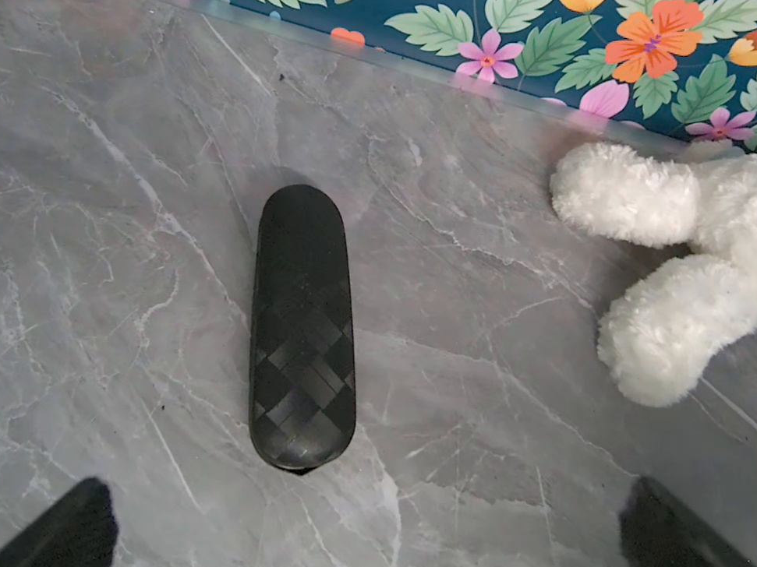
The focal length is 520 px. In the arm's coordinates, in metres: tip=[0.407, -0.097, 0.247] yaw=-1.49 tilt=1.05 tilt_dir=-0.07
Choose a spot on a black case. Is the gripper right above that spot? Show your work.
Black case: at (302, 327)
Where the gripper would land: (271, 541)
Offset right in the image ≈ 0.005 m
Offset up in the image ≈ 0.100 m
Image right, in the arm's axes = (cos(yaw), sin(yaw)) = (cos(-1.49), sin(-1.49)) = (0.081, -0.997)
Image up, in the arm's axes = (-sin(yaw), cos(yaw)) = (0.997, 0.081)
Move = offset right × image right + offset up × image up = 0.005 × (0.081, -0.997) + 0.100 × (0.997, 0.081) = (0.100, 0.003) m
Target = tip + move = (0.407, -0.097) + (0.100, 0.003) = (0.507, -0.094) m
Distance to move = √(0.100² + 0.003²) = 0.100 m
Lined up (within 0.02 m)? 0.100 ≥ 0.02, so no
